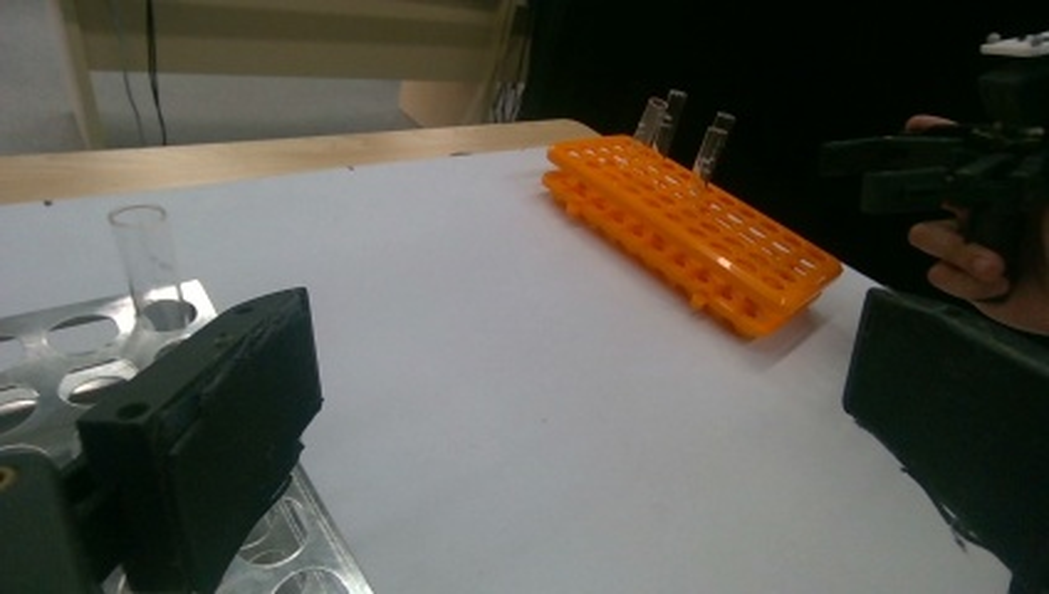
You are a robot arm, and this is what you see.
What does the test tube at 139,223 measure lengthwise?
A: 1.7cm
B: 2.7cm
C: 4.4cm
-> C
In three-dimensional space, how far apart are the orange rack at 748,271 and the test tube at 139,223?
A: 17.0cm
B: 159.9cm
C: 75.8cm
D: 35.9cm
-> D
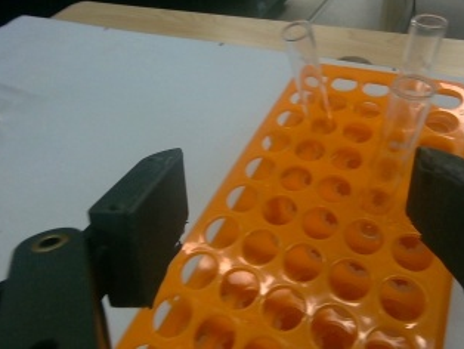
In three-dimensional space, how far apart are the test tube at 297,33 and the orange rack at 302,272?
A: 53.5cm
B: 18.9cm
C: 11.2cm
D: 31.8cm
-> C
